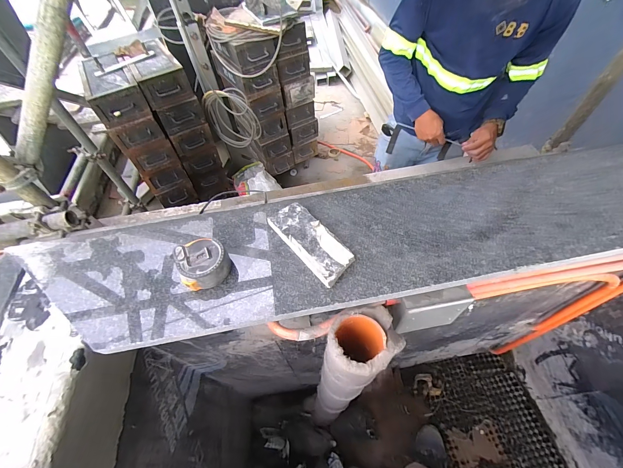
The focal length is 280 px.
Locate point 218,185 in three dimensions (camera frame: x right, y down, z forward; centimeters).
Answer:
(-61.4, -31.7, 183.3)

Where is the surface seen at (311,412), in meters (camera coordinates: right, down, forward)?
(-0.001, 0.751, 1.168)

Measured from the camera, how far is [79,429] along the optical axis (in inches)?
14.22

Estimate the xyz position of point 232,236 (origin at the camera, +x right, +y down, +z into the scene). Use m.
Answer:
(-0.130, 0.004, 0.456)

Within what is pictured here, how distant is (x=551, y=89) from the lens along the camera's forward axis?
1332mm

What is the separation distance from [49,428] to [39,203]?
0.79 metres

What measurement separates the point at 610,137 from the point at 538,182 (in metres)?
0.98

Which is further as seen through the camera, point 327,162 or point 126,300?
point 327,162

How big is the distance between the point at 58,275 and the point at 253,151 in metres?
1.86

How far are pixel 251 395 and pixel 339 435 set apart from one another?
15.34 inches

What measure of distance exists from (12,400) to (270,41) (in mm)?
1674

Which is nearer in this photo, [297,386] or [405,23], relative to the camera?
[405,23]

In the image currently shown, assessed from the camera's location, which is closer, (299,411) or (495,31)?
(495,31)

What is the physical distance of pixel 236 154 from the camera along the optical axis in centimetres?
205.0

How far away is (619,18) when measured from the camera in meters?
1.06

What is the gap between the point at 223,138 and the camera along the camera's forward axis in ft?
5.67

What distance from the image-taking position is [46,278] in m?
0.43

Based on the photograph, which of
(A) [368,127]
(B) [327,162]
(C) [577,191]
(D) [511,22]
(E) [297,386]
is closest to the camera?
(C) [577,191]

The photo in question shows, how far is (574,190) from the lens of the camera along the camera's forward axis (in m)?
0.47

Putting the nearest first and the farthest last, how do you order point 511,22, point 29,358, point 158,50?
point 29,358
point 511,22
point 158,50

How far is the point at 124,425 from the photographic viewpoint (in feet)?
1.46

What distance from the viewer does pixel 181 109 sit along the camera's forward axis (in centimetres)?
144.0

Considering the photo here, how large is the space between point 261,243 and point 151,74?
4.364ft
